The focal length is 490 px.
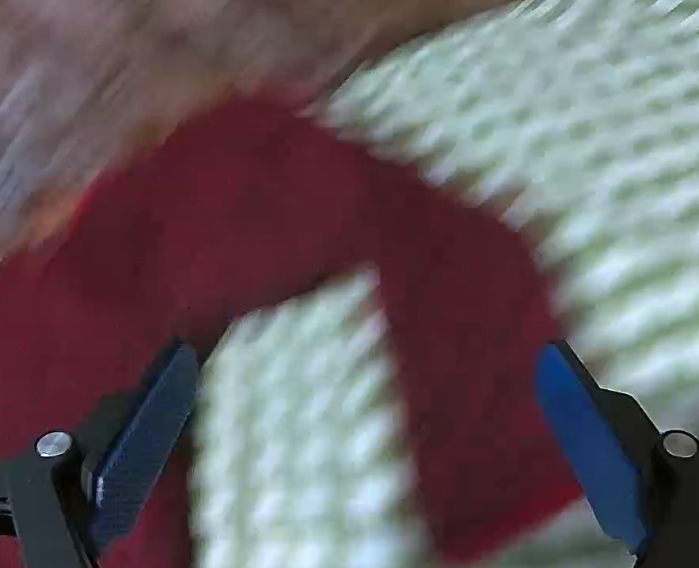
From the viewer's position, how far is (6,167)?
483 mm

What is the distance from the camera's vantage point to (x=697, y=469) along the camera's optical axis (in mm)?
65

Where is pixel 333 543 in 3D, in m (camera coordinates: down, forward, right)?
(0.116, 0.196, -0.008)

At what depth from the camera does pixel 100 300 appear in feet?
1.14

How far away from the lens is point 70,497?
6.9 cm

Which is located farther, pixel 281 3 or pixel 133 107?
pixel 133 107

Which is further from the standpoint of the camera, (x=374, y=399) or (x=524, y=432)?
(x=374, y=399)

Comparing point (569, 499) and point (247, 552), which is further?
point (247, 552)

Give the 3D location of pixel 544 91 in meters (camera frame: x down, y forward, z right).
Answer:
(-0.123, 0.284, 0.128)

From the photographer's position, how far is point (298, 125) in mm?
371

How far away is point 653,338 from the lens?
18.3cm

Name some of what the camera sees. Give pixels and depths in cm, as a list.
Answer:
- sweater [241, 228]: 33.2 cm

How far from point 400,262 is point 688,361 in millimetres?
157

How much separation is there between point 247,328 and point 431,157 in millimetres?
155

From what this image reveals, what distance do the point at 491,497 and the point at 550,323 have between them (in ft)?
0.27

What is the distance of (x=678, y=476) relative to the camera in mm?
64

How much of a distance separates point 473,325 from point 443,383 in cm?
3.1

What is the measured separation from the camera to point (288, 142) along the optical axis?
1.191 feet
